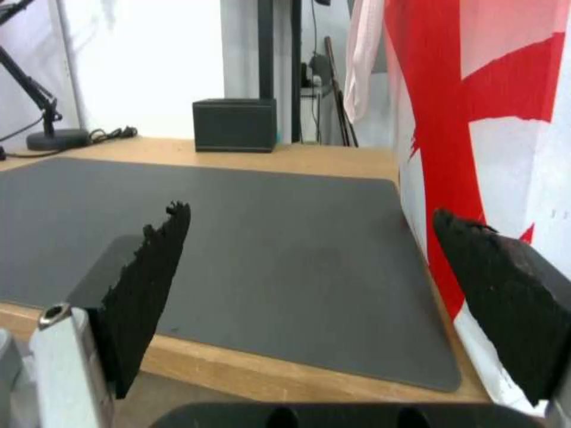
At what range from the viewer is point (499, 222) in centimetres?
16.3

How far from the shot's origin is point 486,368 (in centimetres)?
17.8

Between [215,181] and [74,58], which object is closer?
[215,181]

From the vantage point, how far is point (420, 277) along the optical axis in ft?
1.008

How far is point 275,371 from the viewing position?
222 millimetres

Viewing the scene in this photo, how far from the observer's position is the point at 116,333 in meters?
0.080

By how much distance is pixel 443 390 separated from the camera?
0.201 m

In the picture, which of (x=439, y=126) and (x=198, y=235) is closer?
(x=439, y=126)

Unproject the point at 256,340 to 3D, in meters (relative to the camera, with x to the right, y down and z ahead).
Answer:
(-0.026, 0.081, 0.247)

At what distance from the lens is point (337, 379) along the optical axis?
0.213 metres

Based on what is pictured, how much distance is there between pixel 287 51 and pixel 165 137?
0.710m

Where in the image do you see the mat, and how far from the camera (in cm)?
(250, 238), 39.3 cm

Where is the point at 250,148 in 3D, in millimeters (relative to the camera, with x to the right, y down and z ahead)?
(-93, -129, 747)

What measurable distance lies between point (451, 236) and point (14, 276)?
427 mm

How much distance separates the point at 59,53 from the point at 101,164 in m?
0.487

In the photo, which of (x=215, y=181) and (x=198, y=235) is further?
(x=215, y=181)

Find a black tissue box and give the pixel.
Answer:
[235,125]

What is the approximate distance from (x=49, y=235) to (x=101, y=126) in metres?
0.715

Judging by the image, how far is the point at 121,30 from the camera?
2.914ft
